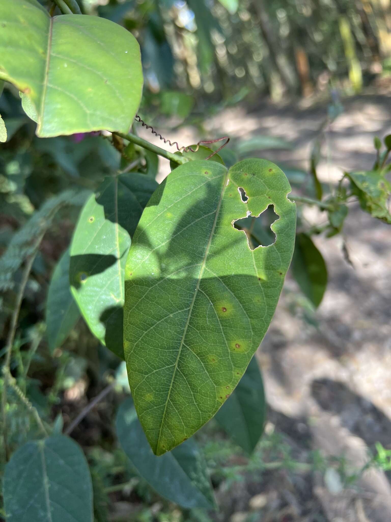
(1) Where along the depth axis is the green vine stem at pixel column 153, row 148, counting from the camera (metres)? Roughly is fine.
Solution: 0.18
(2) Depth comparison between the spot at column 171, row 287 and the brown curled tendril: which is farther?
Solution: brown curled tendril
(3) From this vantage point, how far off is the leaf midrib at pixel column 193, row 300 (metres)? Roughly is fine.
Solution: 0.16
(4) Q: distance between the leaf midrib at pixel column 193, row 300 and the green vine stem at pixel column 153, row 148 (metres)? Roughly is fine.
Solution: 0.05
